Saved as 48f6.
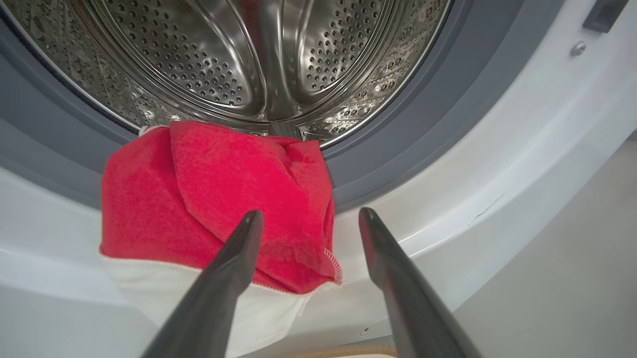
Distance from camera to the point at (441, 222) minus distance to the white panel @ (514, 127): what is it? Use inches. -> 1.9in
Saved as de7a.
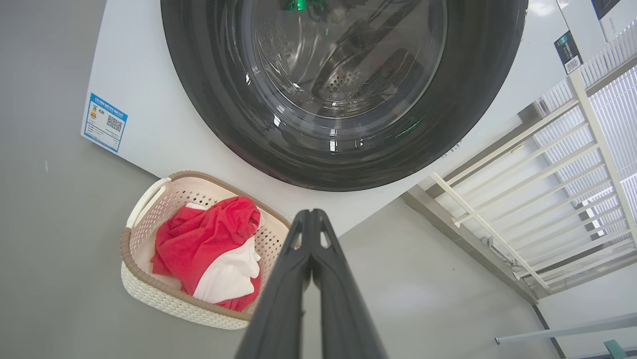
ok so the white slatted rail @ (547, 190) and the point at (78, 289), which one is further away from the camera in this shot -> The white slatted rail @ (547, 190)
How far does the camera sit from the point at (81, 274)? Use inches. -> 13.9in
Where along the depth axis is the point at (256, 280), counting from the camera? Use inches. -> 21.2in
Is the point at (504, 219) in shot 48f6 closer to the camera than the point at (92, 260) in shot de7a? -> Yep
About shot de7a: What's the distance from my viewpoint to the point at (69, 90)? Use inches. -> 18.4in
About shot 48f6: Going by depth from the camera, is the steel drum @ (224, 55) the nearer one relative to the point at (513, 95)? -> Nope
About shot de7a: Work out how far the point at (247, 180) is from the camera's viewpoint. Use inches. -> 21.0in
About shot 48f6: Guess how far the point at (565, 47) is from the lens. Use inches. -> 5.1in
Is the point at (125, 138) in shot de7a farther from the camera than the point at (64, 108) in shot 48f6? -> Yep
